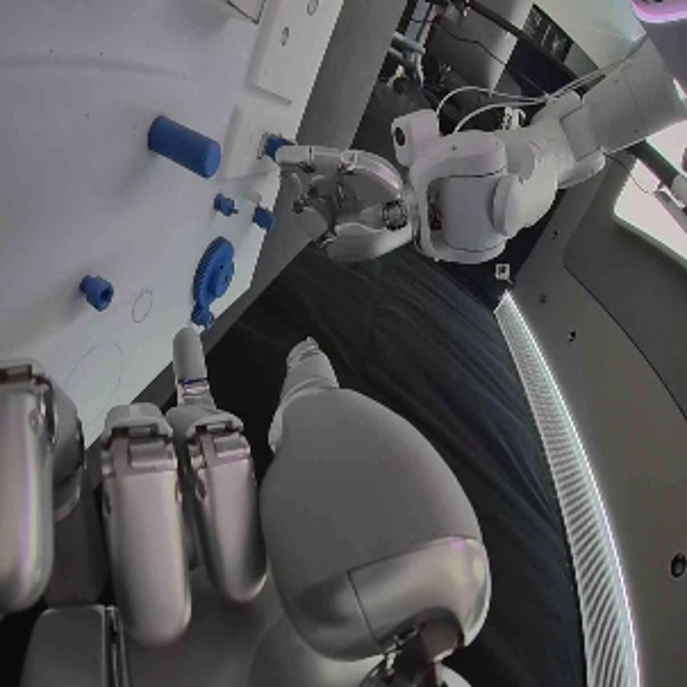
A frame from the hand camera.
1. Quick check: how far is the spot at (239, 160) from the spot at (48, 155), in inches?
About 7.0 inches.
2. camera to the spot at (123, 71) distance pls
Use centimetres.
About 8.8 centimetres.
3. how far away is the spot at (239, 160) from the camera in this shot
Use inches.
About 9.1 inches.
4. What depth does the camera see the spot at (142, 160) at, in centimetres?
About 12.0 centimetres.
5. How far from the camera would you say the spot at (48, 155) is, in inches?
About 2.7 inches.
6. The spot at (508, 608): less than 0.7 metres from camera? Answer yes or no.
No.
